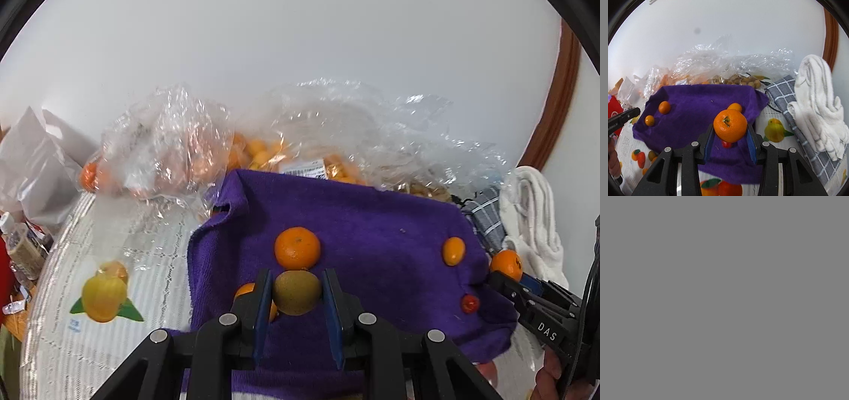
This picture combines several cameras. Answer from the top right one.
Input: Check whether the stemmed mandarin near 730,127 measures more than 17 mm from side to side.
A. No B. Yes
Output: B
Input: The towel near 698,102 — depth?
A. 260 mm B. 490 mm
Output: A
Input: As seen in the photo, which lies farther from the camera: the stemmed mandarin near 730,127 or the grey checked cloth near 785,98?
A. the stemmed mandarin B. the grey checked cloth
Output: B
